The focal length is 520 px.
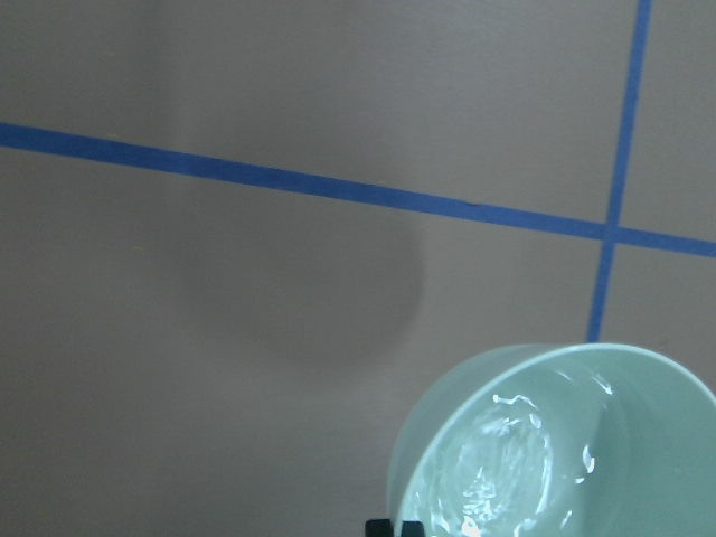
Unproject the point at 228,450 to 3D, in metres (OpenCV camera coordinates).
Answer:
(-0.066, 0.092, 0.266)

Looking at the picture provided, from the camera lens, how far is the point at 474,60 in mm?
274

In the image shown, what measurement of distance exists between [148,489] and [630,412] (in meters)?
0.225

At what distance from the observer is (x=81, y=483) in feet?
0.816

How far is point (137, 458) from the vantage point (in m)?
0.254

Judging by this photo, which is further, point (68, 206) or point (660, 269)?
point (660, 269)

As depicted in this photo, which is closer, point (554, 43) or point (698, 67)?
point (554, 43)

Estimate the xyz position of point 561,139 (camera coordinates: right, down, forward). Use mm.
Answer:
(115, -74, 293)

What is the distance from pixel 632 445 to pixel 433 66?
0.199 m

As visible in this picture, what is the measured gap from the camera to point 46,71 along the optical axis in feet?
0.731

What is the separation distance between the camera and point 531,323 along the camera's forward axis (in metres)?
0.305

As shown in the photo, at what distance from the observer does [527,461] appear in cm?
22.3

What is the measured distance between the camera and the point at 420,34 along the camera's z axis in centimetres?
26.4

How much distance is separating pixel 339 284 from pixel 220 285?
60mm

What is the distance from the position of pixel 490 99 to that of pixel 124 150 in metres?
0.186

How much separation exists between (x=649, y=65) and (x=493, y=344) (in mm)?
187

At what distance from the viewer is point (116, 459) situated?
0.252 meters

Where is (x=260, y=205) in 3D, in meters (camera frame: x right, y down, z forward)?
(-0.048, -0.032, 0.254)

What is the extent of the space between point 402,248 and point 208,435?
0.138 meters

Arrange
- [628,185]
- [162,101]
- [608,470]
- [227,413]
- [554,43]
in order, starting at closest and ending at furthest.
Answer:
1. [608,470]
2. [162,101]
3. [227,413]
4. [554,43]
5. [628,185]

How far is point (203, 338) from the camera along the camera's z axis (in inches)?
10.05

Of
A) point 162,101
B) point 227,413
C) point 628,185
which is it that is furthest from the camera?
point 628,185

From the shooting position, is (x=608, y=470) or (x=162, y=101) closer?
(x=608, y=470)
